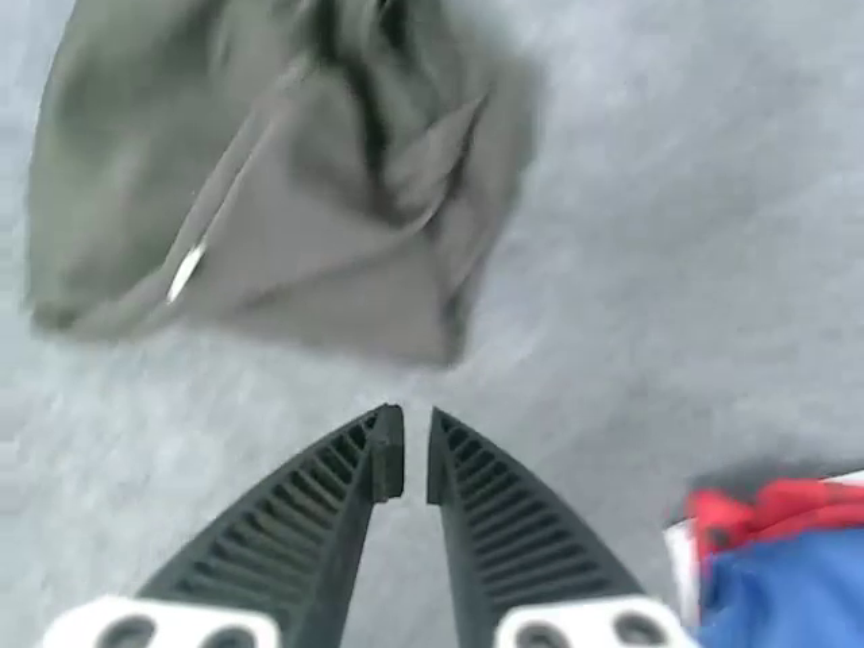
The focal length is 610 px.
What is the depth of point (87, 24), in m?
0.232
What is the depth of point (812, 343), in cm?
28.0
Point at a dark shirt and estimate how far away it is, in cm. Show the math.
Position in the image: (272, 204)
Opposite edges: (33, 154), (516, 188)
Apparent span = √((516 − 33)² + (188 − 154)²) = 484 px
Physical span ≈ 19.1 cm
Distance from the camera = focal length × physical span ÷ apparent span = 610 × 19.1 ÷ 484 = 24.1 cm
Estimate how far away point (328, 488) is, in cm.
10.8
